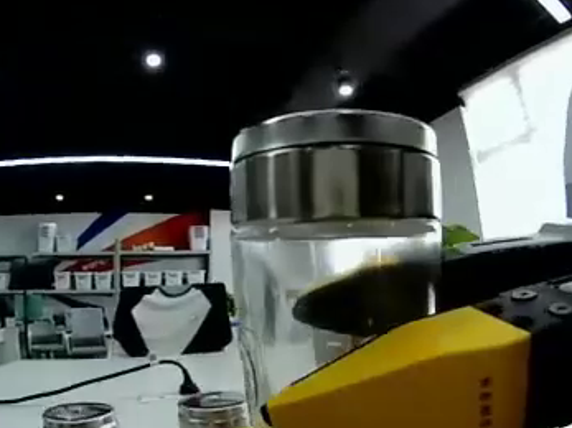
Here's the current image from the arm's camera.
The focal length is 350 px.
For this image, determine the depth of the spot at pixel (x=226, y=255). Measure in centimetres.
538.0 cm
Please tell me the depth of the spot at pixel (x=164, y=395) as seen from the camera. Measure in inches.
19.7 in
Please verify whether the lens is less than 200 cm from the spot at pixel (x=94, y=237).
No
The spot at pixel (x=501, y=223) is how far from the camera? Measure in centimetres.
228.1 cm
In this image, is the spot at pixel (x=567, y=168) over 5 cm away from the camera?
Yes
